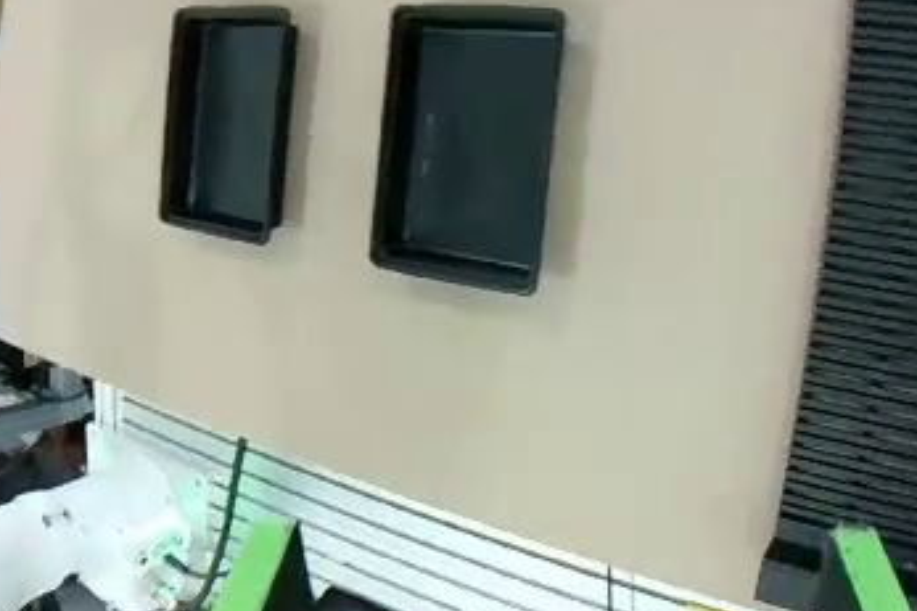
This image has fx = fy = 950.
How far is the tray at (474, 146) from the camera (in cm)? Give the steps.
Actual span ≈ 19.1 cm
Edge pixels: (453, 282), (480, 6)
Apparent span = √((480 − 453)² + (282 − 6)²) = 277 px
Depth = focal length × actual span ÷ apparent span = 950 × 19.1 ÷ 277 = 65.5 cm
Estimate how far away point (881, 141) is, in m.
0.515
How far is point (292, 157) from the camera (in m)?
0.747
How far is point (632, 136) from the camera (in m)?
0.608
